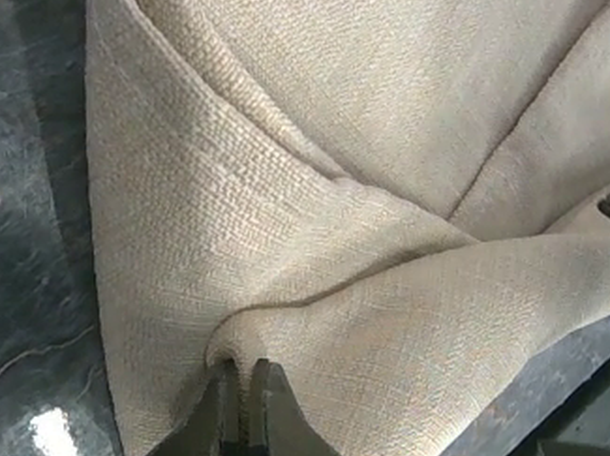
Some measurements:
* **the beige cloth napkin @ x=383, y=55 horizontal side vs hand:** Right.
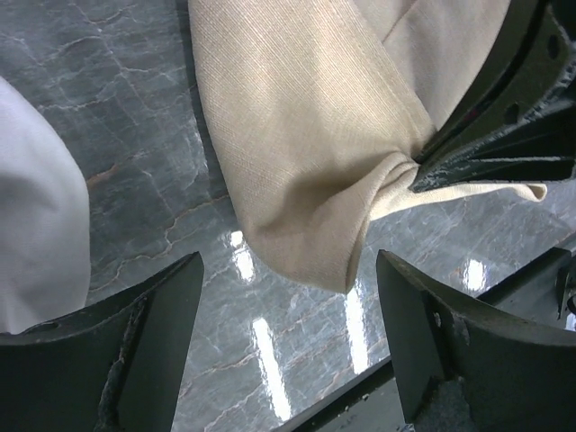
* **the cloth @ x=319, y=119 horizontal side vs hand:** Right.
